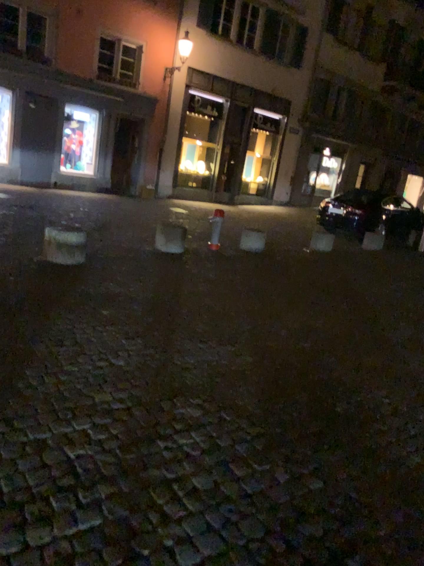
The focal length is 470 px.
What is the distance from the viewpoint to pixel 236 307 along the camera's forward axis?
186 inches

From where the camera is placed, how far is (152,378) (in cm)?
293

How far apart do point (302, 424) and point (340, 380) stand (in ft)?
2.61

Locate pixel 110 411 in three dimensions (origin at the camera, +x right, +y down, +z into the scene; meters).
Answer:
(-0.53, 0.71, 2.47)

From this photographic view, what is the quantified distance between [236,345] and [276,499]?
1.80 meters

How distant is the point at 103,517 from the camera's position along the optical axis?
68.6 inches

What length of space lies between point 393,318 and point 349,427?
2.56m

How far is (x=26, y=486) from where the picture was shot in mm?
1855

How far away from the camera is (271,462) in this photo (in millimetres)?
2229

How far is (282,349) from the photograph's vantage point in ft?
12.3

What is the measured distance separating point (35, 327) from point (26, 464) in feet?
5.30

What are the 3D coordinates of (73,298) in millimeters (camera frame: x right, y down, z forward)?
(-1235, 193, 4172)

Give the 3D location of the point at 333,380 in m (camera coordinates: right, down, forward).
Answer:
(0.86, 0.73, 3.29)

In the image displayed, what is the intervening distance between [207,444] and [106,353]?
3.84 ft

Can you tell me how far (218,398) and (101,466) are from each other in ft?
3.05

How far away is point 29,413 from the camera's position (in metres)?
2.35

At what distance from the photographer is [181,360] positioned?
326 centimetres

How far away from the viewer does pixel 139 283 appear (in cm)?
497
